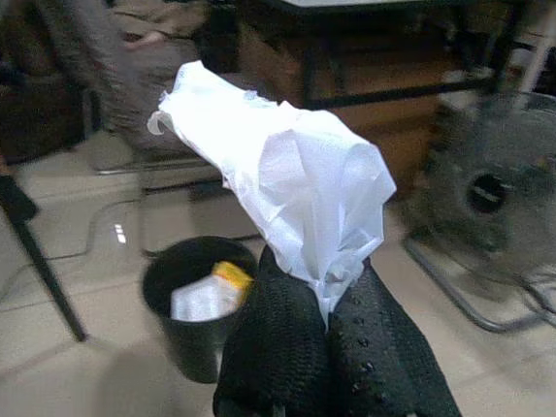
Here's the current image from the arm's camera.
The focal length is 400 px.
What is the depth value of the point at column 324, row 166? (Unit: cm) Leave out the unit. 6.9
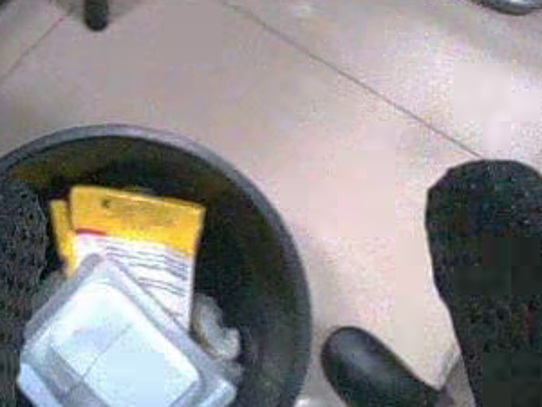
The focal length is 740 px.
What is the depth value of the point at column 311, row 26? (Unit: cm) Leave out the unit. 92.0
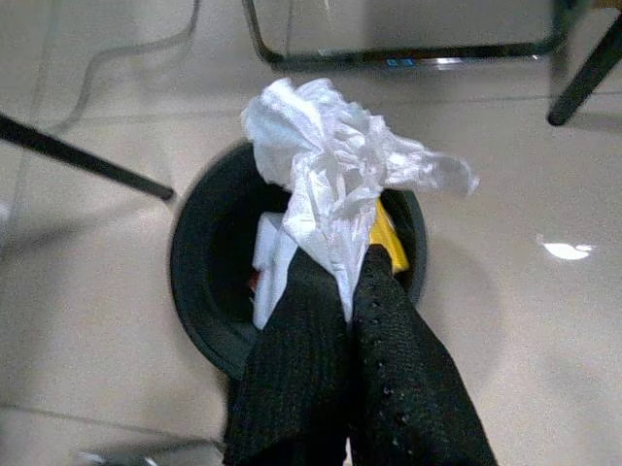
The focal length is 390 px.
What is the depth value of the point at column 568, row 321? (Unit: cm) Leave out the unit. 53.7
